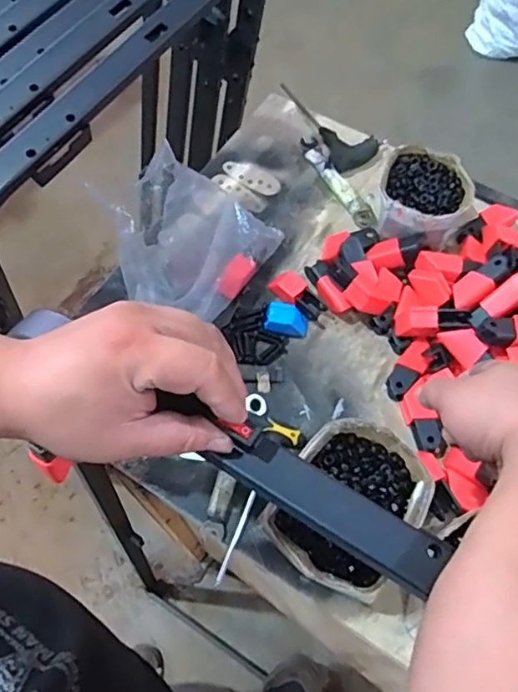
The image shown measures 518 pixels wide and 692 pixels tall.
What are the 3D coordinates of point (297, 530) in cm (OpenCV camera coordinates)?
(3.9, 19.3, 61.0)

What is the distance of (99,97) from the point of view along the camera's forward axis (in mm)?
538

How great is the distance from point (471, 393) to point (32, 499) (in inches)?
51.64

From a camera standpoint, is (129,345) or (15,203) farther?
(15,203)

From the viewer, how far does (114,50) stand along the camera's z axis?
56.2cm

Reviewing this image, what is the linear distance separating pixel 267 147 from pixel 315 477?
0.684 metres

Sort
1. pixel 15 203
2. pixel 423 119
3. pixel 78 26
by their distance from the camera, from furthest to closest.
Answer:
pixel 423 119 → pixel 15 203 → pixel 78 26

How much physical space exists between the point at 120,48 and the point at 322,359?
1.368 feet

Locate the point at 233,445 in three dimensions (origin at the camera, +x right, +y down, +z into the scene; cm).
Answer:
(-1.5, 5.9, 34.5)

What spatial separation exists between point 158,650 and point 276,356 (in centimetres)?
89.6

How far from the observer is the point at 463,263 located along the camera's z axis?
76.1 cm

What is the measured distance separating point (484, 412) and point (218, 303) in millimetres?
445

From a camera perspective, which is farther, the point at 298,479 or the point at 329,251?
the point at 329,251

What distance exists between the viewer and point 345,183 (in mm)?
861

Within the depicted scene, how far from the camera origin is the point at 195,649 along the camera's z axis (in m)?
1.291

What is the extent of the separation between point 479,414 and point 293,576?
1.100 feet

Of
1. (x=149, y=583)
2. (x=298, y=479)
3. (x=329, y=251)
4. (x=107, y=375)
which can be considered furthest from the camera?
(x=149, y=583)

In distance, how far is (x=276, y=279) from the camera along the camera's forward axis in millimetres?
775

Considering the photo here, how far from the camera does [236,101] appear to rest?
0.871m

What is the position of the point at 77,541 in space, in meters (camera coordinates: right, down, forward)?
(-0.441, 0.474, 1.396)

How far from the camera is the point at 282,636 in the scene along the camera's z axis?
4.237 feet

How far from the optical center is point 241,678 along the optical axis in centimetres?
124.9

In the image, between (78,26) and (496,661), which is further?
(78,26)
